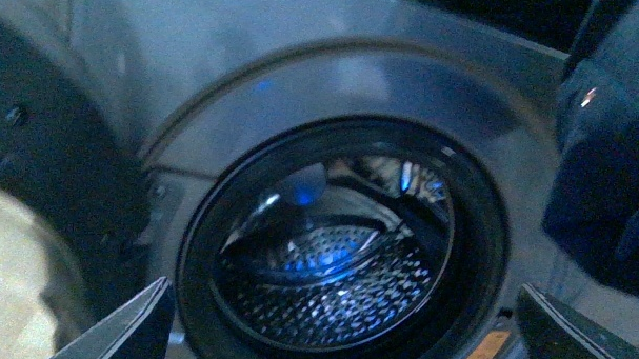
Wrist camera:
- What distance along the pointing axis separates the jaws from the washing machine at (x=313, y=141)? Roughly is fine.
- 27 centimetres.
